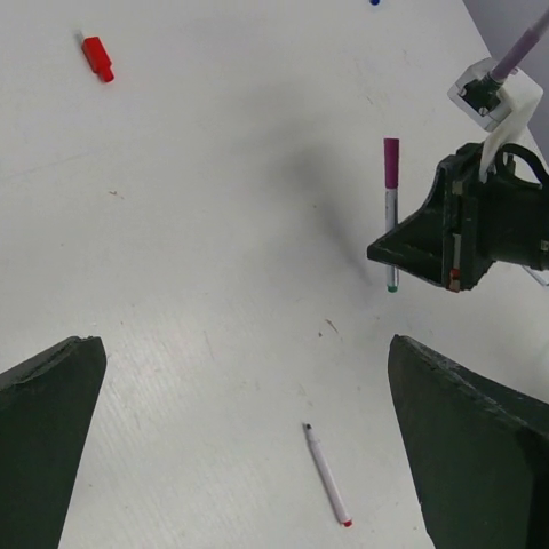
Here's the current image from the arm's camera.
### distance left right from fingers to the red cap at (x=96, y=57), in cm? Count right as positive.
-11.5

